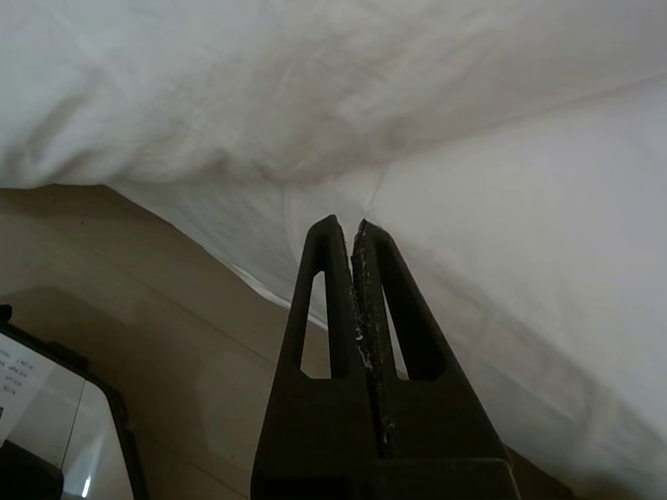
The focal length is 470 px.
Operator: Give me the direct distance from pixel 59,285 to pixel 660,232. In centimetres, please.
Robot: About 83.6 centimetres.
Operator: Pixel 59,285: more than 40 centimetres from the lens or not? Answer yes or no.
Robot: Yes.
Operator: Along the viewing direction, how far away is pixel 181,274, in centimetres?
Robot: About 80.9 centimetres.
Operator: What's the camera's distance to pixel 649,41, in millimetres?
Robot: About 332 millimetres.
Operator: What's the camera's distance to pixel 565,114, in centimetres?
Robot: About 35.5 centimetres.
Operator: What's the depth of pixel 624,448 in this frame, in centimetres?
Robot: About 35.2 centimetres.
